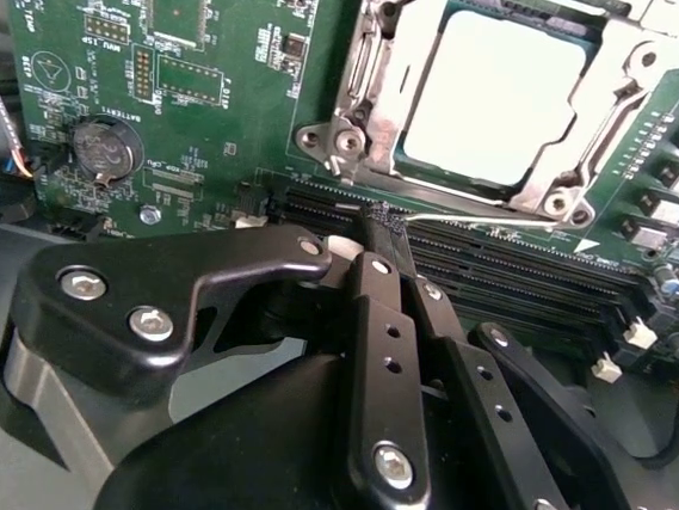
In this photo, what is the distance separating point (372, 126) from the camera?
0.462 feet

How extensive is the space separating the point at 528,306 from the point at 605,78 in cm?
8.7

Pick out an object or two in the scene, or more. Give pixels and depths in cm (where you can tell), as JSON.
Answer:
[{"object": "thin wire locking lever", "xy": [473, 219]}, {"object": "closed cpu cover", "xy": [371, 75], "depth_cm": 13.4}]

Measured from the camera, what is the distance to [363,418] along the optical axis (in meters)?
0.07

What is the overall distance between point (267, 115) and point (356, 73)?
0.107ft

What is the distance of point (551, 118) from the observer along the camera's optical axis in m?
0.14

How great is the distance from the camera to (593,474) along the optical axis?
0.284ft

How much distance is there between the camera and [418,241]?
0.559 ft

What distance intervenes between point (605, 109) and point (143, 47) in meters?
0.14

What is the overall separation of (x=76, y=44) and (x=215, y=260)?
10.0 cm

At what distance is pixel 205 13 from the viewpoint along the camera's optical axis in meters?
0.14

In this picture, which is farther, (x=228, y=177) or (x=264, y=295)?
(x=228, y=177)

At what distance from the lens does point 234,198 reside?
0.558 feet

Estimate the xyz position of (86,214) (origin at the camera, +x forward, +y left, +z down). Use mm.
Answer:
(180, 97, -16)

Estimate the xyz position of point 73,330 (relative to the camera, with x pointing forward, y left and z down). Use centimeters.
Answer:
(6.7, 3.8, 1.1)

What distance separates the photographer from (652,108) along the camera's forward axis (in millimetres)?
137

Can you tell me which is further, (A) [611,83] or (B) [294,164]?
(B) [294,164]

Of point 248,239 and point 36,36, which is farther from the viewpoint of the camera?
point 36,36
